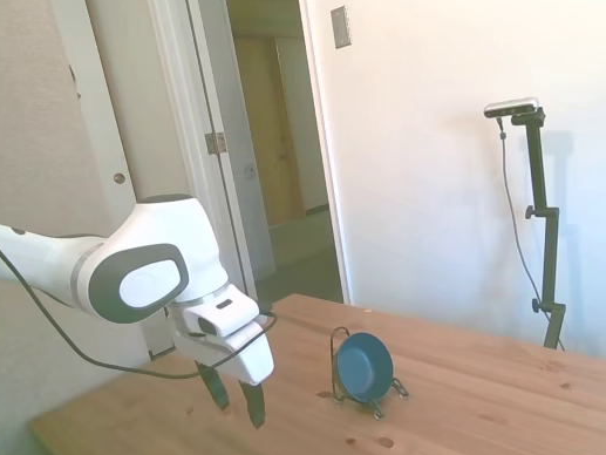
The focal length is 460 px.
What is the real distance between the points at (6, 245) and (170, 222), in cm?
17.3
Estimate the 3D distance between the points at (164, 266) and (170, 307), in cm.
9.5
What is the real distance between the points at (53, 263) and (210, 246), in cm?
18.2
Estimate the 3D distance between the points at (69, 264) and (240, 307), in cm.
20.3
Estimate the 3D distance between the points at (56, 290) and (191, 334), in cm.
16.8
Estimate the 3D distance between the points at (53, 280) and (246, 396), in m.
0.28
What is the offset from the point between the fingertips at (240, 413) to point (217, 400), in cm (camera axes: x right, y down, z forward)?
-4.0, -1.5, 1.3
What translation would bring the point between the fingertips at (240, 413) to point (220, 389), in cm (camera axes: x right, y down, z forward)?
-3.5, -3.0, 1.7
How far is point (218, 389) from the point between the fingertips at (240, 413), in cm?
5.1
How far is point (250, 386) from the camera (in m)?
0.64
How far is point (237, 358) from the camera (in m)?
0.60
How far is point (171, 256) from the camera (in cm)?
54.0
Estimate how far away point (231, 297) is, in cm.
61.7
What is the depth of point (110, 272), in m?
0.50
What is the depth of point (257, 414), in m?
0.66
